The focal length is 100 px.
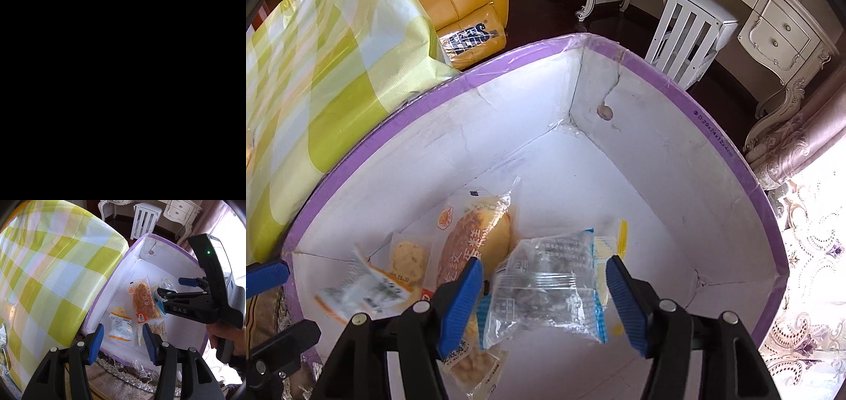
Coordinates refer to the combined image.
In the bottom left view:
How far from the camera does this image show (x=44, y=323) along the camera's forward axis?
10.0cm

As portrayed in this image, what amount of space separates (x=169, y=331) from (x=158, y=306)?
0.324 ft

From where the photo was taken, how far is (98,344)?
8.7cm

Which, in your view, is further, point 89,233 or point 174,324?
point 174,324

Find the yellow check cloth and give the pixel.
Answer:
(50,268)

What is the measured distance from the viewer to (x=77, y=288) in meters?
0.123

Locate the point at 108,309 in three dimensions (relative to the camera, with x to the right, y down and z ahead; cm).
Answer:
(-3.7, 2.4, 24.8)

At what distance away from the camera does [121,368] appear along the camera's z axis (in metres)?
0.106

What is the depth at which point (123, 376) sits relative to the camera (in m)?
0.091

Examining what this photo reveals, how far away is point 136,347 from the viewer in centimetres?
22.9

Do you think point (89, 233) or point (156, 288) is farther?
point (156, 288)

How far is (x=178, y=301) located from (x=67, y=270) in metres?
0.174

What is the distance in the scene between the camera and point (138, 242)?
210 millimetres

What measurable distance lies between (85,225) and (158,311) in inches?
9.85

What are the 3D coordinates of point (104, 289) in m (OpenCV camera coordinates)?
(-0.031, -0.017, 0.156)

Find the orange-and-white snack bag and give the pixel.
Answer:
(120, 324)

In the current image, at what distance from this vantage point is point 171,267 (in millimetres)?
299

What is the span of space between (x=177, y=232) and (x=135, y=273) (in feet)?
4.999

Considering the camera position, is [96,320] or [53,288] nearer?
[53,288]
